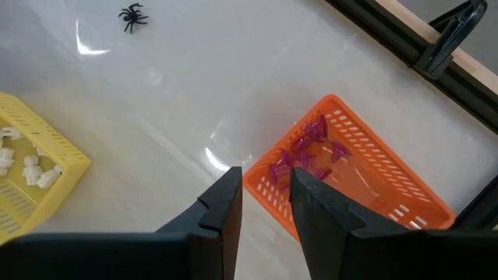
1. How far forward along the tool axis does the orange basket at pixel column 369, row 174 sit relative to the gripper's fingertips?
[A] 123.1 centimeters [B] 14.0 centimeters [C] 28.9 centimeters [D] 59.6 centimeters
B
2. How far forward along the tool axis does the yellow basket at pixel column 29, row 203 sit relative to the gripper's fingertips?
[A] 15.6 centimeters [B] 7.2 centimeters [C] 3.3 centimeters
A
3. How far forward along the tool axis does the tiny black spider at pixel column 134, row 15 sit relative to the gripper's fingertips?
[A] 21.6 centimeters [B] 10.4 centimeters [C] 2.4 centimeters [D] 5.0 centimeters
A
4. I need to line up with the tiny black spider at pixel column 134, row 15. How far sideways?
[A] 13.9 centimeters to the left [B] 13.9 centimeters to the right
A
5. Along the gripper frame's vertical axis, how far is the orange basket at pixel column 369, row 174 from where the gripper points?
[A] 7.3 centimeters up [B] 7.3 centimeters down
B
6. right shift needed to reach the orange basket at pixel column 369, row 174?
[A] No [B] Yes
B
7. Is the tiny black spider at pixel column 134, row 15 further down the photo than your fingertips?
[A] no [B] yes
A
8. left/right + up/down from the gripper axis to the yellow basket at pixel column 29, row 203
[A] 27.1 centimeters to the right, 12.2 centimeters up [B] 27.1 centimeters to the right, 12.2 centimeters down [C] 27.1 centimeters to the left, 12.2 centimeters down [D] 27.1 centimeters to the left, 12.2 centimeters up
C
